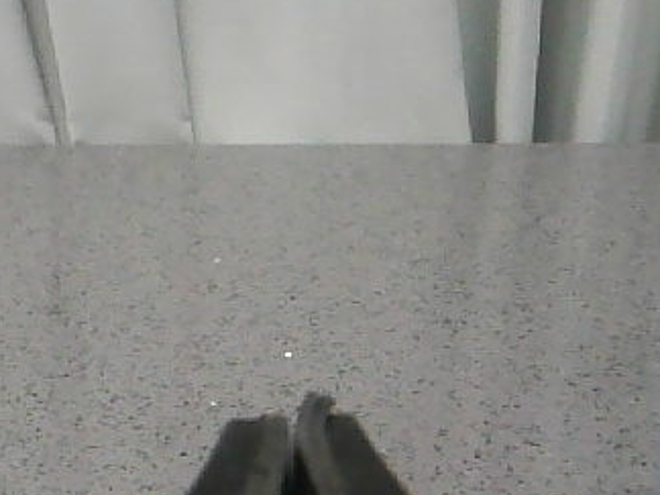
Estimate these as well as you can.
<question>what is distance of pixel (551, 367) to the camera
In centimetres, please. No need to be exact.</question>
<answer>45 centimetres</answer>
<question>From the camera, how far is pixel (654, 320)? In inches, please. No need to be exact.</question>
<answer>19 inches</answer>
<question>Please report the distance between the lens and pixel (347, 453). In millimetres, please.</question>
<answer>101 millimetres</answer>
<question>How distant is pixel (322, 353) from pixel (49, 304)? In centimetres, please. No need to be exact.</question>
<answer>14 centimetres</answer>
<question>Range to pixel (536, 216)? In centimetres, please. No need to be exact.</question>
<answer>60 centimetres</answer>
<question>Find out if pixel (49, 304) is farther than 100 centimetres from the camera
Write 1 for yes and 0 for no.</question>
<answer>0</answer>
